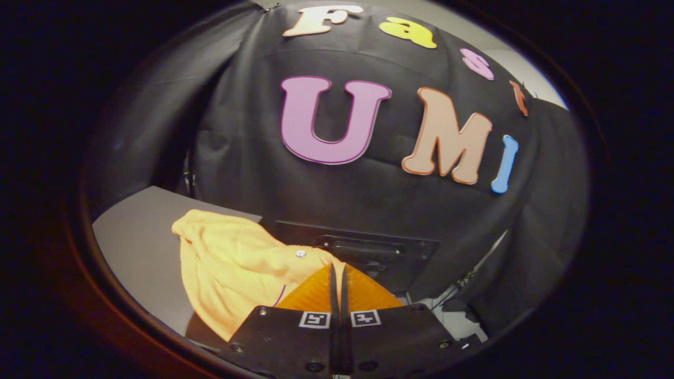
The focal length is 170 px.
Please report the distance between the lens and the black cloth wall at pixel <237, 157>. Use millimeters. Around 487 mm.
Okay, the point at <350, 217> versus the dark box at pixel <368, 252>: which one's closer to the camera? The dark box at pixel <368, 252>.
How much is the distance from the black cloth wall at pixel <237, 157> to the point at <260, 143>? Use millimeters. Around 104 mm.
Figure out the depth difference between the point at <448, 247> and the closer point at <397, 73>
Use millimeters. Around 285 mm.
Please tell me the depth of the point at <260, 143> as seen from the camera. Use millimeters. Around 472 mm.
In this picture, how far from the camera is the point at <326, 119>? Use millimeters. Around 435 mm.
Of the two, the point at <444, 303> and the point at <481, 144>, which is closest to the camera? The point at <481, 144>.
